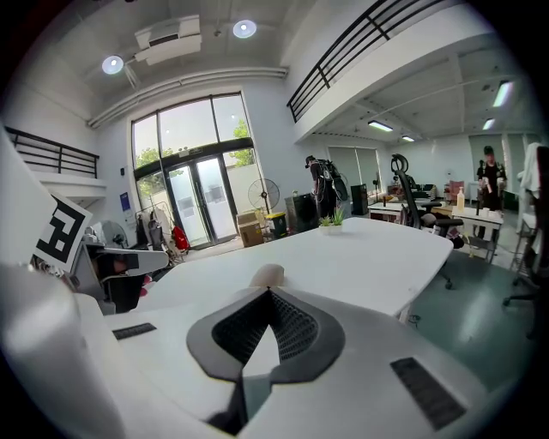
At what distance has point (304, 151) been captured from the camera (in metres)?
3.550

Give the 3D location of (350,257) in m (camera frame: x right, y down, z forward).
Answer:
(0.252, 0.113, 0.373)

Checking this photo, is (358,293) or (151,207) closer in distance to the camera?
(358,293)

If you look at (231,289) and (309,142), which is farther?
(309,142)

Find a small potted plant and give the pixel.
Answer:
(326, 221)

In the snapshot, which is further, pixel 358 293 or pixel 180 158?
pixel 180 158

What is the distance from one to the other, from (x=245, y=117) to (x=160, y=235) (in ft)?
12.265

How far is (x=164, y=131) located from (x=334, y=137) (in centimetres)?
531.8

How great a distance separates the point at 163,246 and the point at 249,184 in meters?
2.552

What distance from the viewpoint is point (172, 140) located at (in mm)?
2603

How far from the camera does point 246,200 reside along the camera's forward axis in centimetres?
351.8

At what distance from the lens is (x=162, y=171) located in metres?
2.609

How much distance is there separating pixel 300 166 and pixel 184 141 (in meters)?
3.297

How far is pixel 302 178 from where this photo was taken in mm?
3627

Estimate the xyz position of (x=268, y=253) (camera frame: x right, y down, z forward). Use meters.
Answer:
(-0.014, 0.135, 0.560)

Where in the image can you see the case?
(267, 273)

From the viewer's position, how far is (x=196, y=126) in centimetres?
274.3

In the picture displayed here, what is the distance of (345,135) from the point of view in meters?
3.937

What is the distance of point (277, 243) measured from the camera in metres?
0.636
